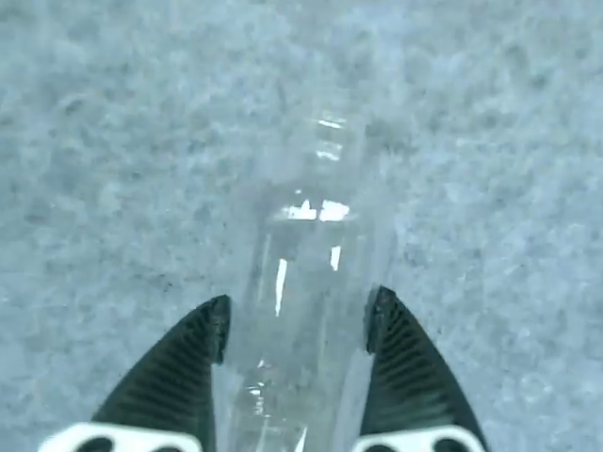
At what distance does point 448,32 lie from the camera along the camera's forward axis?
118 millimetres

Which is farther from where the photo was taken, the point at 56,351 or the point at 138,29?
the point at 56,351

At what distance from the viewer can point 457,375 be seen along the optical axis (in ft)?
0.481

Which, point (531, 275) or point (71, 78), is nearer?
point (71, 78)

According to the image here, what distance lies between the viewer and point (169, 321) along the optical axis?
0.137m

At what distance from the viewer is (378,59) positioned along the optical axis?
0.119 meters

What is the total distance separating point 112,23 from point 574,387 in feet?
0.615

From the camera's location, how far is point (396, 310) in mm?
112

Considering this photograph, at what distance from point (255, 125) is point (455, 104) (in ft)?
0.191

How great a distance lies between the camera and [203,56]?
11.8 centimetres

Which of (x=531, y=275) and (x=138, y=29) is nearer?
(x=138, y=29)

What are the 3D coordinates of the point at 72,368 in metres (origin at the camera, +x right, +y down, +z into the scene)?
(-0.079, 0.047, 0.141)

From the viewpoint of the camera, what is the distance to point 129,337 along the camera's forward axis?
0.454ft

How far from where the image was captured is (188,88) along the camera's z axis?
0.392ft

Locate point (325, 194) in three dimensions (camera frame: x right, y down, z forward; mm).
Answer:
(4, -9, 127)

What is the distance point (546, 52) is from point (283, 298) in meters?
0.104

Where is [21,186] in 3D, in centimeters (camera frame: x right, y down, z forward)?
(-8.5, -1.2, 12.5)

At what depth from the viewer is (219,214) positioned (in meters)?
0.129

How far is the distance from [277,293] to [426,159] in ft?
0.196

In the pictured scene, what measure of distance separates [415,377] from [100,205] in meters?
0.100

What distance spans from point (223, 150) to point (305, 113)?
0.086 ft
